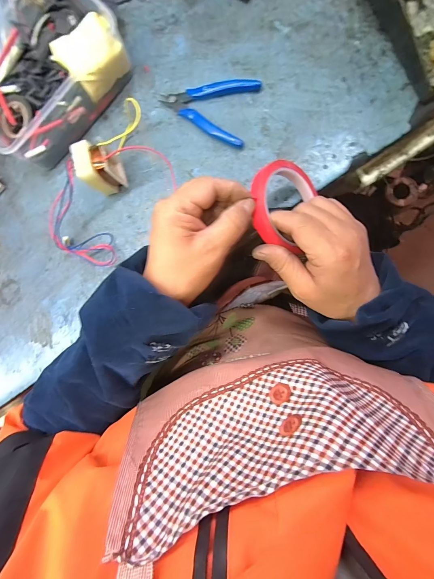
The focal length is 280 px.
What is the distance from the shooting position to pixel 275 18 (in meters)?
0.34

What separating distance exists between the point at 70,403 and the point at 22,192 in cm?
30.4

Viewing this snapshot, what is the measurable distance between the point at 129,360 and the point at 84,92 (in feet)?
1.08

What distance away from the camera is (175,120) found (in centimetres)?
36.1

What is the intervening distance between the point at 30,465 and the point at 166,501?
0.473 feet

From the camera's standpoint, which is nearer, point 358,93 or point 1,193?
point 358,93

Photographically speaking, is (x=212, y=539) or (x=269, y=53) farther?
(x=269, y=53)

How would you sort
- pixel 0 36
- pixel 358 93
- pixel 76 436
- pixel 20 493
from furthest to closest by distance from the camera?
pixel 0 36, pixel 358 93, pixel 76 436, pixel 20 493

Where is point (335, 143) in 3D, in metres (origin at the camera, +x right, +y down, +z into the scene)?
(0.139, -0.171, 0.326)

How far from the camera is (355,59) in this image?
326 millimetres

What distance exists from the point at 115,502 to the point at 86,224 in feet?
1.05

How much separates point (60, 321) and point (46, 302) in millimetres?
33

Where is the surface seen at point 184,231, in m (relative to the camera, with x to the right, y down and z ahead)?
(-0.028, -0.048, 0.234)

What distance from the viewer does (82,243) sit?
14.73 inches

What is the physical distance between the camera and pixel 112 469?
0.20 m

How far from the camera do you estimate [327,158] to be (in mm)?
327

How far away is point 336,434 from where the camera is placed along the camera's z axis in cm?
15.9

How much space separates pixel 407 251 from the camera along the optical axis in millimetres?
1071

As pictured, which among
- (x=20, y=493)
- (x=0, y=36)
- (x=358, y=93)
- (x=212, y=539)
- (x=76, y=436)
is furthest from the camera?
(x=0, y=36)

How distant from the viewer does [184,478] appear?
186 millimetres

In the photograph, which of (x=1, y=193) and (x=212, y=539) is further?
(x=1, y=193)

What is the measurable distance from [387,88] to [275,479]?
408 mm

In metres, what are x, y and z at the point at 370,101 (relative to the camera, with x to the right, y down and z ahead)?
(0.177, -0.216, 0.321)
